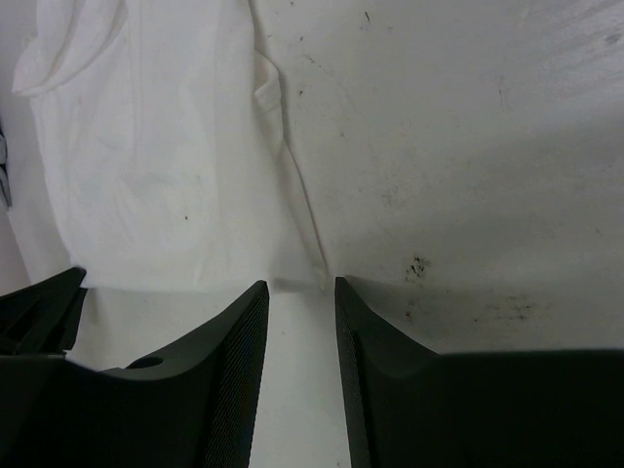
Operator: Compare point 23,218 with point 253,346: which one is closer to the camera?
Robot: point 253,346
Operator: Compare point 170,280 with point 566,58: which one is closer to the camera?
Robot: point 566,58
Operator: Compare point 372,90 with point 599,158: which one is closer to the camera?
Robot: point 599,158
